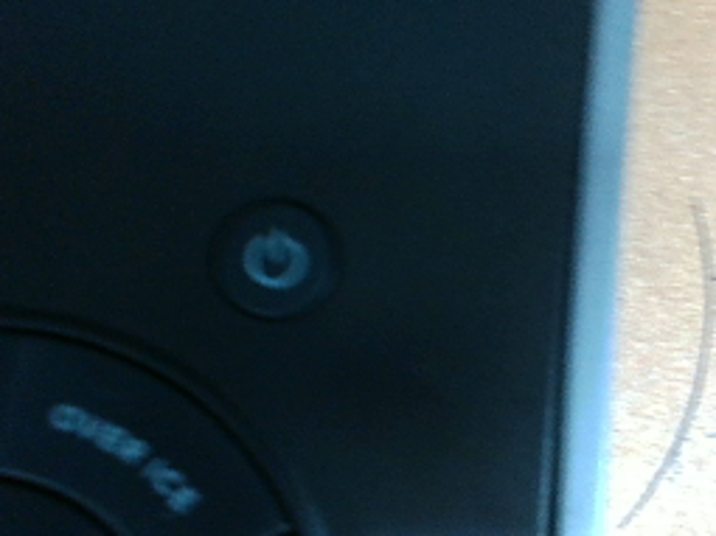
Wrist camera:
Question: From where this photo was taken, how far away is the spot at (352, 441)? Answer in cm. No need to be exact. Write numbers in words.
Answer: Eight centimetres.

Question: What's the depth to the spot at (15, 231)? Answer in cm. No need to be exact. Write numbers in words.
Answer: Eight centimetres.

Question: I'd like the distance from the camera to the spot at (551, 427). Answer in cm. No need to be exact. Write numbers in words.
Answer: Nine centimetres.

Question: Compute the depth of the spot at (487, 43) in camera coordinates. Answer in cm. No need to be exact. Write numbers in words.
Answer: Nine centimetres.

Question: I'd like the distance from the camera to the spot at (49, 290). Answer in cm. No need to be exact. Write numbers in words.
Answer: Eight centimetres.

